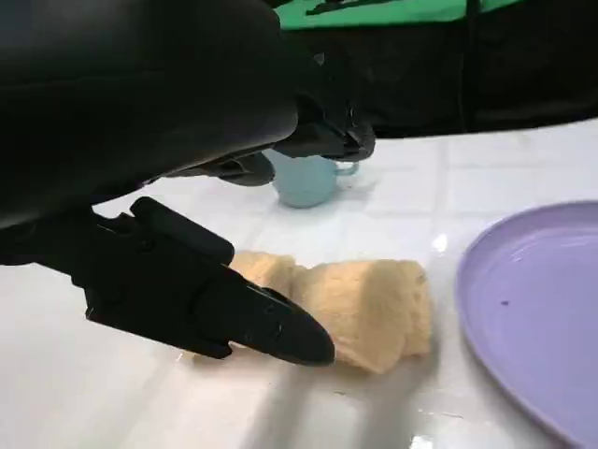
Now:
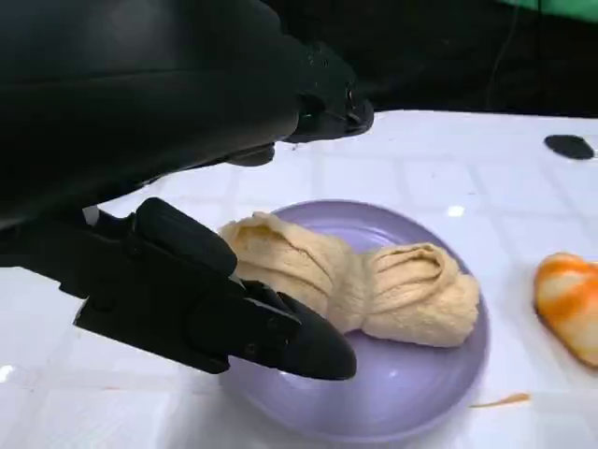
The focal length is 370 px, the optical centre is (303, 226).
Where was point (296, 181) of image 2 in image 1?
[513, 192]
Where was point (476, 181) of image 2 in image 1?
out of view
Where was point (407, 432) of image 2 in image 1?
out of view
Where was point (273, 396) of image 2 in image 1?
[556, 429]
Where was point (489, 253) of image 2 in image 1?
out of view
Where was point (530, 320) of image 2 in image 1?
out of view
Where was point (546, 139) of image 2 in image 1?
out of view
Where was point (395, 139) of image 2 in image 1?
out of view
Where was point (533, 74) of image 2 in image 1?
out of view
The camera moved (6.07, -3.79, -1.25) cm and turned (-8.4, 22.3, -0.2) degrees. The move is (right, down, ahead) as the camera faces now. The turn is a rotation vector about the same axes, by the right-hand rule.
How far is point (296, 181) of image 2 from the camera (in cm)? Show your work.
In image 1: (513, 192)
Lens distortion: small
Without the rotation = (513, 192) rotated by (8.4, -22.3, 0.2) degrees = (353, 144)
Disparity in x = 353 - 296 = 57 px
Pixels from centre = 353 - 303 = 50 px
Depth = (focal length · move right - pixels from centre · move ahead) / disparity = (370 · 6.07 - 50 · (-1.25)) / 57 = (2245.9 - (-62.5)) / 57 = 2308.4 / 57 = 40.5 cm
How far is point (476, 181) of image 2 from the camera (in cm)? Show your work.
In image 1: out of view, so can't triangulate
Estimated depth ≈ 40.0 cm
